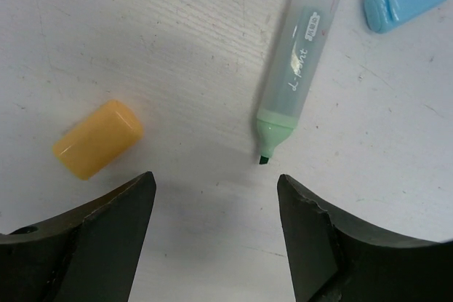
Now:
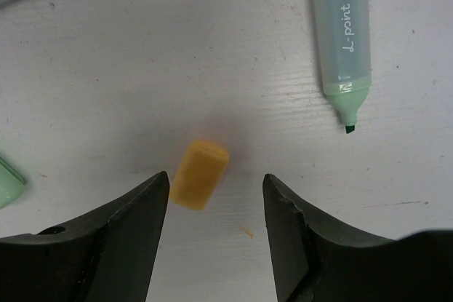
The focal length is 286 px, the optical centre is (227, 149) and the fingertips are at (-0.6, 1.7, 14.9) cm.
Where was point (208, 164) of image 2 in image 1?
[119, 132]
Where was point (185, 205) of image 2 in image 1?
[69, 167]
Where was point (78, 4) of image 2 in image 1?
out of view
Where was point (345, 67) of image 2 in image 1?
[283, 100]
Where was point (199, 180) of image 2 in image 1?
[100, 144]
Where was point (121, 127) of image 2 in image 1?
[36, 48]
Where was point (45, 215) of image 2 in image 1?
out of view
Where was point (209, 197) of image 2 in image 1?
[101, 168]
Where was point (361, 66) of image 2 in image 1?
[295, 107]
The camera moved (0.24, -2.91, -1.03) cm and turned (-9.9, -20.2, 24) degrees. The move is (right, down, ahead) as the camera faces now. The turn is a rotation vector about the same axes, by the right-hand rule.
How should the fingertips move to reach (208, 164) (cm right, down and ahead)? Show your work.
Match in image 1: (119, 132)
Lens distortion: small
Corrected for the turn = (119, 132) rotated by (9.9, 20.2, -24) degrees = (214, 108)
Disparity in y = 108 - 164 = -56 px
Pixels from centre = 108 - 149 = -41 px
Depth = (focal length · move down - pixels from centre · move ahead) / disparity = (286 · (-2.91) - (-41) · (-1.03)) / (-56) = (-832.26 - 42.23) / (-56) = -874.49 / (-56) = 15.6 cm
Right of the camera = (x - centre x) · depth / focal length = (208 - 227) · 15.6 / 286 = -1.0 cm
Down from the camera = (y - centre y) · depth / focal length = (164 - 149) · 15.6 / 286 = 0.8 cm
From the fingertips = (right, down, depth) - fingertips = (-1.0, 0.8, 15.6) - (-0.6, 1.7, 14.9) = (-0.4, -0.9, 0.7) cm
Would closing now pinch that exact spot? maybe
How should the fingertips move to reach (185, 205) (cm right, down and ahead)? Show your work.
Match in image 1: (69, 167)
Lens distortion: small
Corrected for the turn = (69, 167) rotated by (9.9, 20.2, -24) degrees = (190, 155)
Disparity in y = 155 - 205 = -50 px
Pixels from centre = 155 - 149 = 6 px
Depth = (focal length · move down - pixels from centre · move ahead) / disparity = (286 · (-2.91) - 6 · (-1.03)) / (-50) = (-832.26 - (-6.18)) / (-50) = -826.08 / (-50) = 16.5 cm
Right of the camera = (x - centre x) · depth / focal length = (185 - 227) · 16.5 / 286 = -2.4 cm
Down from the camera = (y - centre y) · depth / focal length = (205 - 149) · 16.5 / 286 = 3.2 cm
From the fingertips = (right, down, depth) - fingertips = (-2.4, 3.2, 16.5) - (-0.6, 1.7, 14.9) = (-1.8, 1.5, 1.6) cm
Would closing now pinch that exact spot? no
